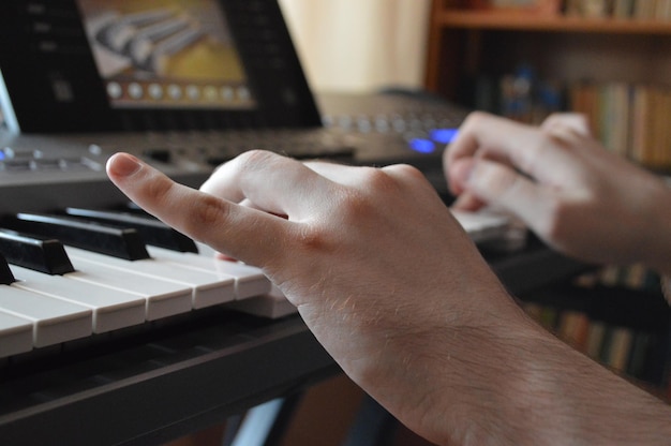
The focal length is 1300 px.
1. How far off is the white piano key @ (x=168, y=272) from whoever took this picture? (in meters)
The white piano key @ (x=168, y=272) lies at roughly 0.552 m from the camera.
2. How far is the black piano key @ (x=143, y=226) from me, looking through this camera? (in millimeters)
Seen from the camera, the black piano key @ (x=143, y=226) lies at a depth of 613 mm.
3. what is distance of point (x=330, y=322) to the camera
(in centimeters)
The distance from the camera to point (x=330, y=322) is 51.2 cm.
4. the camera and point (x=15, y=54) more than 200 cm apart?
No
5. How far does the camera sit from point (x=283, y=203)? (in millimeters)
Point (x=283, y=203) lies at roughly 542 mm from the camera.
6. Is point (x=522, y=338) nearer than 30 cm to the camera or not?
No
